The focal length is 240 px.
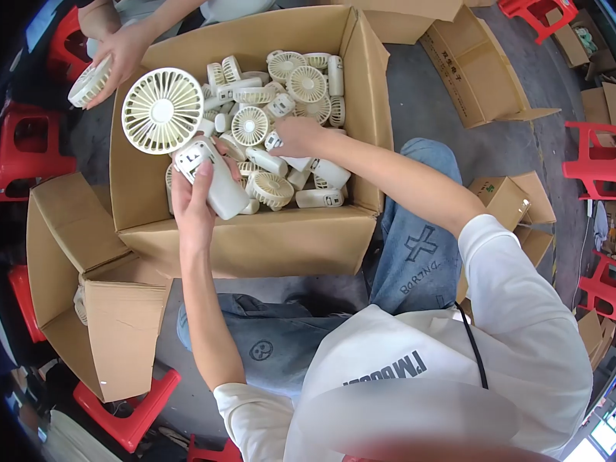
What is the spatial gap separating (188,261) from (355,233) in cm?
26.0

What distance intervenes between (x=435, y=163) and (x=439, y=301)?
0.228 meters

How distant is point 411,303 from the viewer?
1.159ft

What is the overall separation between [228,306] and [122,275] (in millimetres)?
367

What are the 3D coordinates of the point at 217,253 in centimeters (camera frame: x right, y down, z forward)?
(-16.7, 4.0, 41.4)

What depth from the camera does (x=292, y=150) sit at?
386 mm

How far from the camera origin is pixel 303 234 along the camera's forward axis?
384mm

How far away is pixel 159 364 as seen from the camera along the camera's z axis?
76.4 cm

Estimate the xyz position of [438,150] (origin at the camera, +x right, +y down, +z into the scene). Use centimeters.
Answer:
(19.8, -12.6, 31.0)

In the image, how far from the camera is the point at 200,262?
10.81 inches

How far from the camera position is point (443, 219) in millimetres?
273

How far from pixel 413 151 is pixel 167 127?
32.9cm

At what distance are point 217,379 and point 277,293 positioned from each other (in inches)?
16.60

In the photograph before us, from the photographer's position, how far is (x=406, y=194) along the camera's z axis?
297 mm

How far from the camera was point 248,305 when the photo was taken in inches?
16.21

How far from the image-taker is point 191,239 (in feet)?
0.821

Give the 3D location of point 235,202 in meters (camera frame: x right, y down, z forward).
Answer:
(-0.088, -0.034, 0.273)
